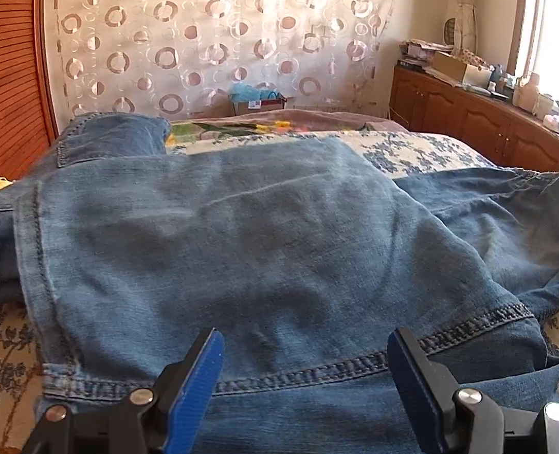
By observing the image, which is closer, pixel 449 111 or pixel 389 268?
pixel 389 268

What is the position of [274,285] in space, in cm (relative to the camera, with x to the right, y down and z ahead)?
(-0.3, 3.0, 16.5)

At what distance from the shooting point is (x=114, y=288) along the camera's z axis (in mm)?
154

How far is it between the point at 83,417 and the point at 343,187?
199 millimetres

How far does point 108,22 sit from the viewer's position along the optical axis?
1436 mm

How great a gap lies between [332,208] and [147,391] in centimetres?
15.7

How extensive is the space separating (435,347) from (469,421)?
8.2cm

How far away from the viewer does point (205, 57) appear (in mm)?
1752

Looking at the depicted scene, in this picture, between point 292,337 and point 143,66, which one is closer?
point 292,337

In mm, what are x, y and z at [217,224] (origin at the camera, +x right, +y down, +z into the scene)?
(-37, -2, 187)

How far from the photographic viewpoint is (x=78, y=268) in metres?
0.153

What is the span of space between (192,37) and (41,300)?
6.530 ft

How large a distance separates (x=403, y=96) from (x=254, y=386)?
230.0 cm

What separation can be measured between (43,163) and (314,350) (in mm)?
331

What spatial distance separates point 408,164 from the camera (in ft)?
1.313

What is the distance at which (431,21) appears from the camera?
5.946 feet

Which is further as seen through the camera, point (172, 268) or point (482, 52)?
point (482, 52)

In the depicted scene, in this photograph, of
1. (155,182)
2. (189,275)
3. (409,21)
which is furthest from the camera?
(409,21)

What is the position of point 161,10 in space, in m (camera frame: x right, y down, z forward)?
(-0.743, -1.326, 1.492)

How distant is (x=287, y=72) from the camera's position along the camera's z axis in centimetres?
192.6

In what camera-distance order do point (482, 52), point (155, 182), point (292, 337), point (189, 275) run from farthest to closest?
point (482, 52)
point (155, 182)
point (189, 275)
point (292, 337)

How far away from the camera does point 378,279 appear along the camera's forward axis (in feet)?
0.559

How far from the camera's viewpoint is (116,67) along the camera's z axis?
162.7cm
